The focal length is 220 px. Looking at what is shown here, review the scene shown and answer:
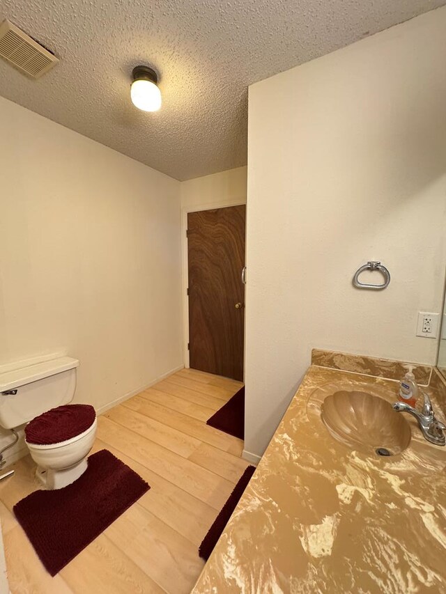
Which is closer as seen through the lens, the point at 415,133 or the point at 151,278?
the point at 415,133

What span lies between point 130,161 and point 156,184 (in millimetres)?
356

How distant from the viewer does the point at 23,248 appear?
63.2 inches

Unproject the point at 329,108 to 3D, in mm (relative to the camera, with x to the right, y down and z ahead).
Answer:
(560, -984, 1171)

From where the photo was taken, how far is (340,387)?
43.5 inches

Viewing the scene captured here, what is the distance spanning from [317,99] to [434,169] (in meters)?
0.68

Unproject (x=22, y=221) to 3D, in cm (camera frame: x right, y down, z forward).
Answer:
(-143, -54, 159)

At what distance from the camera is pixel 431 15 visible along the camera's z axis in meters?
0.96

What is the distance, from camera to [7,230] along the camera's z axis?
153cm

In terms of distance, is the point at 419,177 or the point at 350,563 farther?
the point at 419,177

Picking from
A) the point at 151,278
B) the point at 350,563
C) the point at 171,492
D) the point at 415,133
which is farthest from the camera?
the point at 151,278

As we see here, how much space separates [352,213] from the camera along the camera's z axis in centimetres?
117

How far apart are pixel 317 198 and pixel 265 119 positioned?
0.58 m

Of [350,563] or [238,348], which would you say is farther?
[238,348]

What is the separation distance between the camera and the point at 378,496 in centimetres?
59

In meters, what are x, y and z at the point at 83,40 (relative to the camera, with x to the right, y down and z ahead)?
(-0.69, -1.26, 1.10)

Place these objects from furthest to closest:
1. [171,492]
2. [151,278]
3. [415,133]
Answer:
1. [151,278]
2. [171,492]
3. [415,133]

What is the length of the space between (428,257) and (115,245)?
2340 mm

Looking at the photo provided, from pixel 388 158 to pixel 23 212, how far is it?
2.29 metres

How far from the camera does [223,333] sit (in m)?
2.86

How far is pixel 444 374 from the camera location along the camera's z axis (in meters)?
1.01

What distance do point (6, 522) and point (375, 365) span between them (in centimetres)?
218

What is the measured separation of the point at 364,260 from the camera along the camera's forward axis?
1167 millimetres
